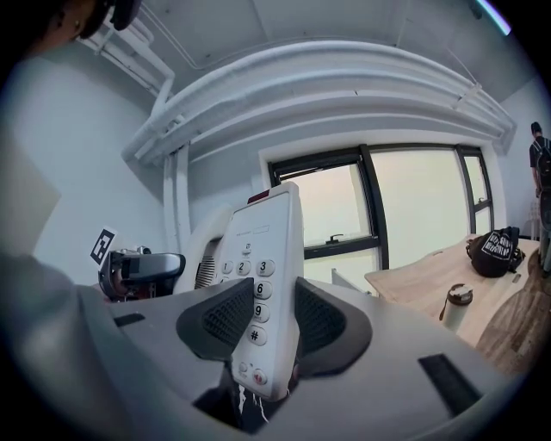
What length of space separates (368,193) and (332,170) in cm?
40.9

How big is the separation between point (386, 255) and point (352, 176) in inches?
32.14

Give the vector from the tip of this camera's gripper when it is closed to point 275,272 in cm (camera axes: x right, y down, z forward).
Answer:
(0.7, -0.5, 0.6)

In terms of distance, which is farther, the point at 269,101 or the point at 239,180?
the point at 239,180

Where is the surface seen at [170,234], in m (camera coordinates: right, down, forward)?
(-0.888, 0.132, 0.915)

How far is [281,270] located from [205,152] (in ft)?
4.487

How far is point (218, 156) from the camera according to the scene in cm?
105.8

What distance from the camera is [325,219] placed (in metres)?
1.204

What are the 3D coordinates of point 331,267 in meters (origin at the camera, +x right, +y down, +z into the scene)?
(0.527, 0.465, 1.156)

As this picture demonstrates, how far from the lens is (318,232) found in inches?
47.84

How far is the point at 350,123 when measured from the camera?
2.659 ft

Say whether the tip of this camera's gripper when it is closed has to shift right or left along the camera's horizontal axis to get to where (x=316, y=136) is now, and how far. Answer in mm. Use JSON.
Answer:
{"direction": "right", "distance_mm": 313}

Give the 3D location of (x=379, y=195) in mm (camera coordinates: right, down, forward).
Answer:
(929, -208, 988)

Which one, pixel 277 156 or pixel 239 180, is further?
pixel 277 156

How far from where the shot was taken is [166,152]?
86.8 centimetres

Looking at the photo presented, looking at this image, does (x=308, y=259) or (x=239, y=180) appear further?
(x=308, y=259)

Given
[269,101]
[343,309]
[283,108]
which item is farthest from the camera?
[283,108]

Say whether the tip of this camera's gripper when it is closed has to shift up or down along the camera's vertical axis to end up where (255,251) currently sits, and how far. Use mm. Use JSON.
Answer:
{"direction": "up", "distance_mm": 20}

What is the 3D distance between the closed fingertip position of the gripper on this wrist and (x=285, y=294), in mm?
19

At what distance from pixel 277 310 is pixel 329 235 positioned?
3.964 feet

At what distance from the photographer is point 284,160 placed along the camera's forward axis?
3.986ft

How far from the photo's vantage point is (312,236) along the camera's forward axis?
1.224 meters

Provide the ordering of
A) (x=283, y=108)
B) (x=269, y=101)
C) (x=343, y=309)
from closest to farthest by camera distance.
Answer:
(x=343, y=309)
(x=269, y=101)
(x=283, y=108)

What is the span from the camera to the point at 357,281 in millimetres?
1097

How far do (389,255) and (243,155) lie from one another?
163.3 centimetres

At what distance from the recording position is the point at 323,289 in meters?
0.086

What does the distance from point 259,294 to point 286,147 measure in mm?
1091
